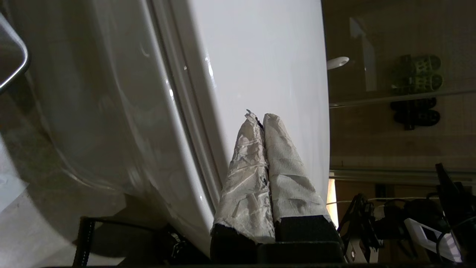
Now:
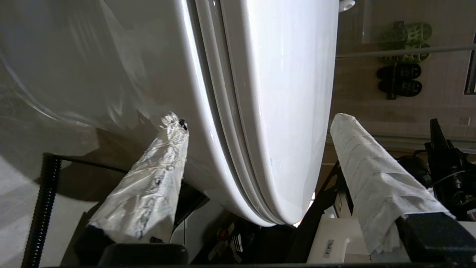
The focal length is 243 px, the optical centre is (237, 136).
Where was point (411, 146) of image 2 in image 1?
[435, 180]
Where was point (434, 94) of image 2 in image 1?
[454, 122]
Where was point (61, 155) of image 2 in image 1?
[94, 217]
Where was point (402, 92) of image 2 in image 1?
[419, 122]
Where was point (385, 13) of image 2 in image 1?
[390, 49]
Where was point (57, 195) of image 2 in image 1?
[90, 254]
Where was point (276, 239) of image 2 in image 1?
out of view
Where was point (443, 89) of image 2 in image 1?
[463, 117]
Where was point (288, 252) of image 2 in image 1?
out of view
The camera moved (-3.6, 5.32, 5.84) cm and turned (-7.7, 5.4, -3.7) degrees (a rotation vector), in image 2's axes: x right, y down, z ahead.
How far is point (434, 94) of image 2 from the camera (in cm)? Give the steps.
In image 1: (454, 122)
Lens distortion: small
With the camera's turn undone = (454, 122) rotated by (7.7, -5.4, 3.7) degrees = (420, 104)
Disparity in x = 420 - 434 = -14 px
Pixels from centre = 420 - 237 = 183 px
Depth = (focal length * move right - pixels from centre * move ahead) / disparity = (243 * (-3.6) - 183 * 5.84) / (-14) = (-874.8 - 1068.72) / (-14) = -1943.52 / (-14) = 138.8 cm
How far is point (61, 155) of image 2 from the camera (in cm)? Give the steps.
In image 1: (94, 217)
Lens distortion: small
With the camera's turn undone = (94, 217) rotated by (7.7, -5.4, 3.7) degrees = (63, 176)
Disparity in y = 176 - 155 = 21 px
Pixels from centre = 176 - 136 = 40 px
Depth = (focal length * move down - pixels from centre * move ahead) / disparity = (243 * 5.32 - 40 * 5.84) / 21 = (1292.76 - 233.6) / 21 = 1059.16 / 21 = 50.4 cm
